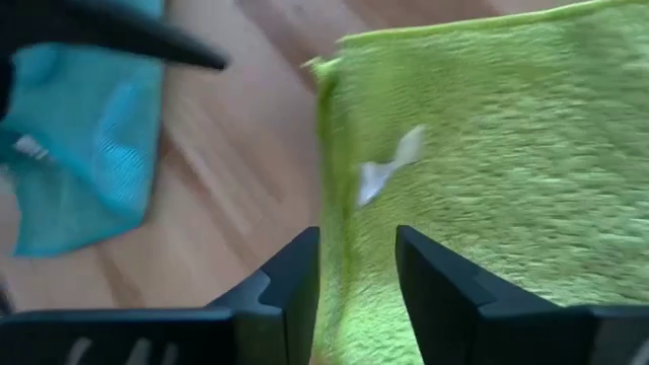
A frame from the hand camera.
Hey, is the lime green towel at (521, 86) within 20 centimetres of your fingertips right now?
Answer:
Yes
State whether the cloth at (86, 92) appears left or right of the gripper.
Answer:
Left
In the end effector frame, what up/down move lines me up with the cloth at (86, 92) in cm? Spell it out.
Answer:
Four centimetres up
